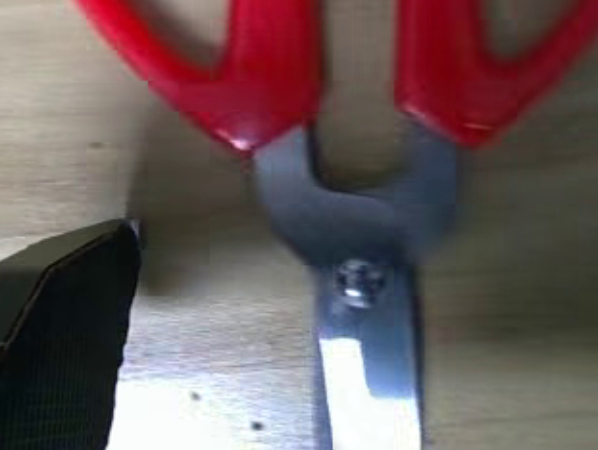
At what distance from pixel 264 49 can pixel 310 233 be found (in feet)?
0.084

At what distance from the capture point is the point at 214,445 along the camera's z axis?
11.4cm

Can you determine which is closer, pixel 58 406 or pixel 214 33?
pixel 58 406

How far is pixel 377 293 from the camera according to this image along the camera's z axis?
105 mm

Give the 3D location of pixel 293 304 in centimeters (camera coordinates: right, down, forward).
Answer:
(-0.1, 1.1, 10.8)

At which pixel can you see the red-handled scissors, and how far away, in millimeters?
(439, 10), 96 millimeters

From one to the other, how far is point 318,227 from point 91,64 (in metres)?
0.039

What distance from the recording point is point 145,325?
111 mm

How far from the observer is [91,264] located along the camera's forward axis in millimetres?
87

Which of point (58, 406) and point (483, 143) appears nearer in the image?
point (58, 406)

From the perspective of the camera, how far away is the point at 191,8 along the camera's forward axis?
10.2cm

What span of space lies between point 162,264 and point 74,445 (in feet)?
0.107

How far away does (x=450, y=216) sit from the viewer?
0.337 ft

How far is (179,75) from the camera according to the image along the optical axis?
0.100 metres

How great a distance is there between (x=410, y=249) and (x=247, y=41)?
1.40 inches

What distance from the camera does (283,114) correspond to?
0.100m

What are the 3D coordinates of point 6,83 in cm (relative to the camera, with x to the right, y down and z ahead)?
(-4.1, -2.0, 10.6)
